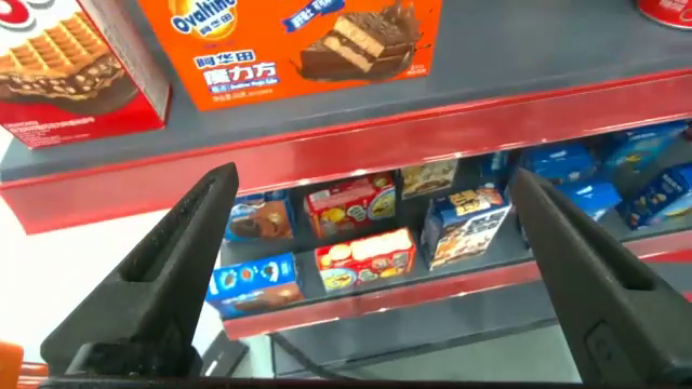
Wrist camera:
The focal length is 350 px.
### What is the depth value of the surface at column 581, row 80?
259 millimeters.

### What is the distance between the camera and the surface at column 262, row 366?
925 millimeters.

### I wonder if the surface at column 647, row 307 is further away from the camera than the surface at column 22, row 24. (Y/N)
N.

### What's the camera depth reading for the surface at column 469, row 112?
249 millimeters.

### The surface at column 577, row 266 vs the surface at column 55, row 357: is the first one farther from the camera? (Y/N)
Y.

### how far between the surface at column 577, row 266 and the surface at column 55, row 357
112 millimeters.

